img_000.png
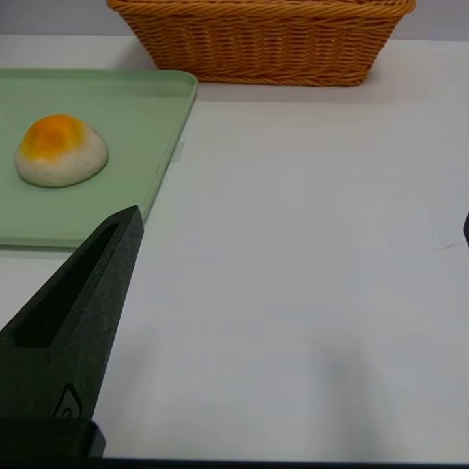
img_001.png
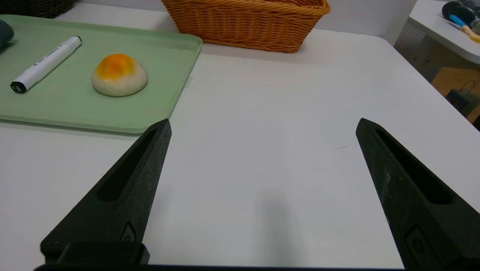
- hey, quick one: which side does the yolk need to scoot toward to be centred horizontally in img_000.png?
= right
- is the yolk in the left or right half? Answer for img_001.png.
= left
